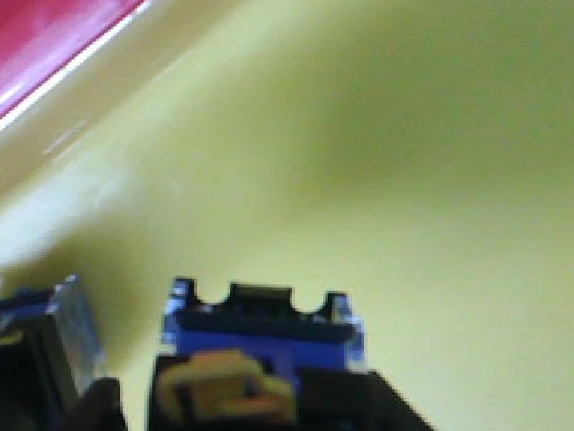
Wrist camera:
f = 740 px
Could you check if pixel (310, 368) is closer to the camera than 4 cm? No.
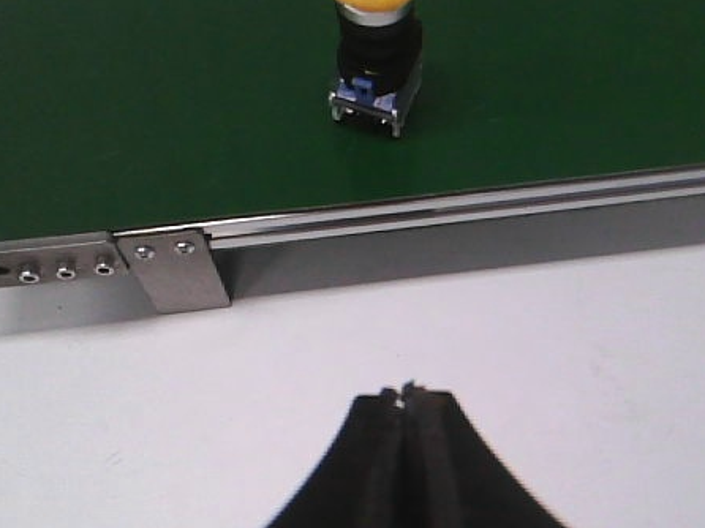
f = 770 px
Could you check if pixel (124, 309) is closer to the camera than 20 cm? No.
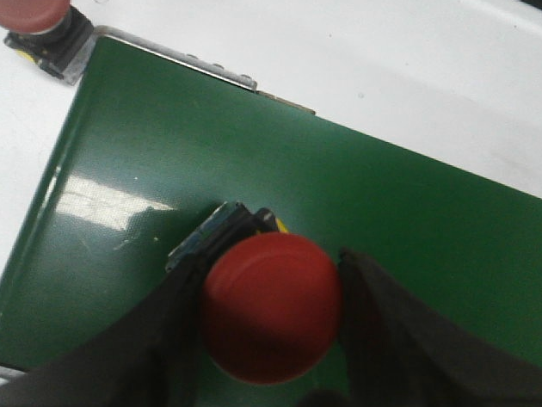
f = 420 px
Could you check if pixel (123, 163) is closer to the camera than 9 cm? No.
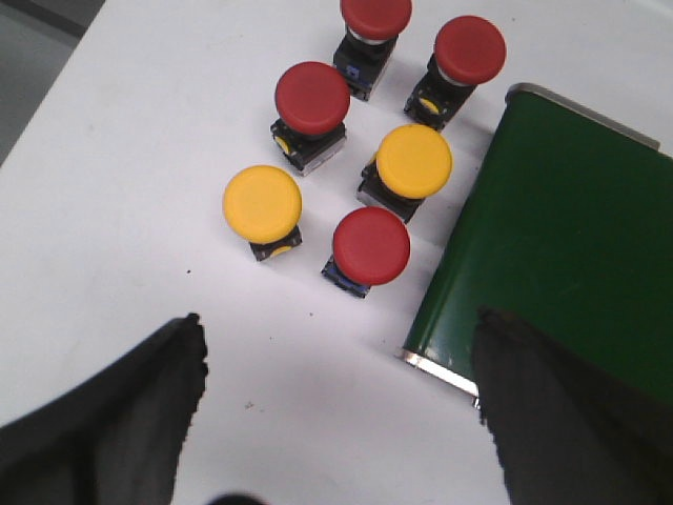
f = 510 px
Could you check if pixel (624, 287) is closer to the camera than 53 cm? Yes.
